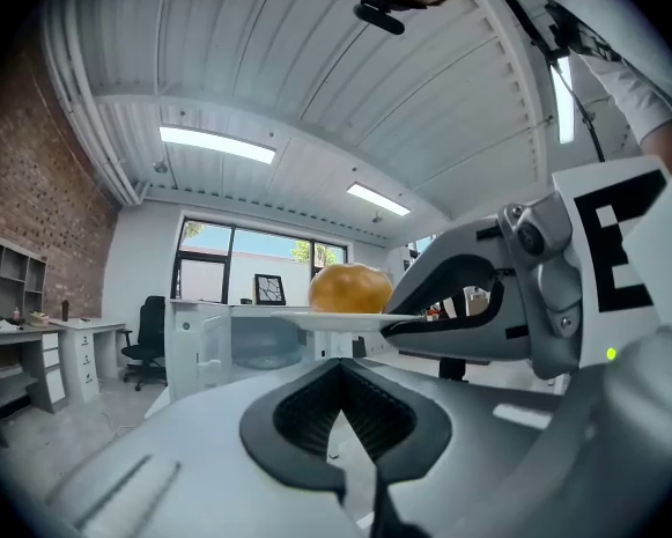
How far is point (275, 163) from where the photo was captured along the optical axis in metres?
2.137

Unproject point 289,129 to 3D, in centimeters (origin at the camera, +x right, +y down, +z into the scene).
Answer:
(-45.9, -136.5, 142.7)

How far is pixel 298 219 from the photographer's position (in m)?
3.441

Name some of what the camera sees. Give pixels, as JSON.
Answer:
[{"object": "brick wall", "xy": [32, 178]}, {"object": "office chair", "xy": [148, 329]}]

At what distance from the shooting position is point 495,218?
9.0cm

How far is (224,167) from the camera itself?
2.057 meters

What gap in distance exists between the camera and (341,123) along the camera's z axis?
5.059 ft

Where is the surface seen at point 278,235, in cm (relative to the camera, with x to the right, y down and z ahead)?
(-119.5, -69.8, 350.5)

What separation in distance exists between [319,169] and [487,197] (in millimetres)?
3007

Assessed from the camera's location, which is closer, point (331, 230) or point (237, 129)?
point (237, 129)

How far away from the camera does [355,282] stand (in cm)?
15.3

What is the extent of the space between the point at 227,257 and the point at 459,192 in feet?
13.981

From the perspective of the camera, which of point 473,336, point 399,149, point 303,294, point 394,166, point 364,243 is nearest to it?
point 473,336

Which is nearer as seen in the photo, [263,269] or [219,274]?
[219,274]

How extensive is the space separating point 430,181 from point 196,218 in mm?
3998

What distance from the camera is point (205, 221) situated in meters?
2.765

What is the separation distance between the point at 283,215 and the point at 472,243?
11.537ft

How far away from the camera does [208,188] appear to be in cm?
239.8
